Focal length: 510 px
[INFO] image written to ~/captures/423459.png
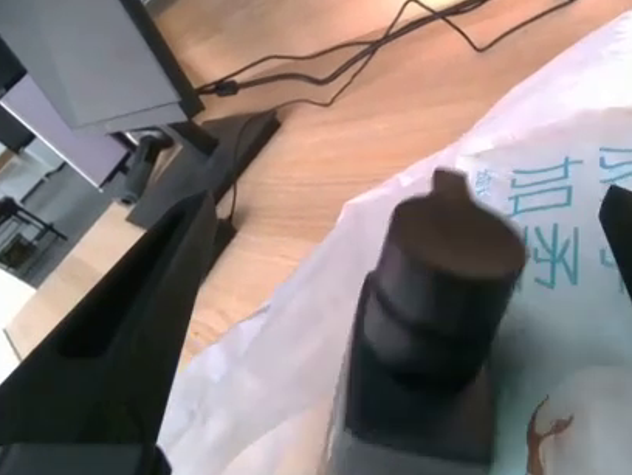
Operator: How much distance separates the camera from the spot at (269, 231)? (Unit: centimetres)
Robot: 43.4
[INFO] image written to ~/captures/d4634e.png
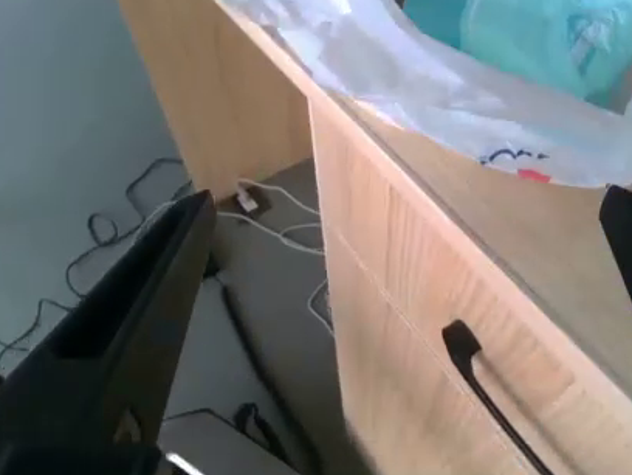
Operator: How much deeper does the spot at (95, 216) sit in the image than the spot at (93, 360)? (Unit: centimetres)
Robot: 159.7
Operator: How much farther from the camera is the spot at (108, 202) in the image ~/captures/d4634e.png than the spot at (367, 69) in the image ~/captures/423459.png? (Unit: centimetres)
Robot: 118.2
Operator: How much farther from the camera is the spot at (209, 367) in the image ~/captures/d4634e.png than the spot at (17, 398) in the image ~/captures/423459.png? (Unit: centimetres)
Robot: 127.9
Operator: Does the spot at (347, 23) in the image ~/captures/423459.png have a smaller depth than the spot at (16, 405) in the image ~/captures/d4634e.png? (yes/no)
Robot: No.
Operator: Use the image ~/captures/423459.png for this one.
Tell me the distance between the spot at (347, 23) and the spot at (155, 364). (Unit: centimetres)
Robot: 57.6
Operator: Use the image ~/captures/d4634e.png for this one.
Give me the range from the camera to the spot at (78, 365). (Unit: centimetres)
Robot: 7.7
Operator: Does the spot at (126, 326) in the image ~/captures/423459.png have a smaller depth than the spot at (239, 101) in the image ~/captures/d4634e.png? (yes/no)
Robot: Yes.
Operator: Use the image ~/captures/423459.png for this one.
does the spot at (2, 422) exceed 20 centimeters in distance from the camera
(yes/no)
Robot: No.
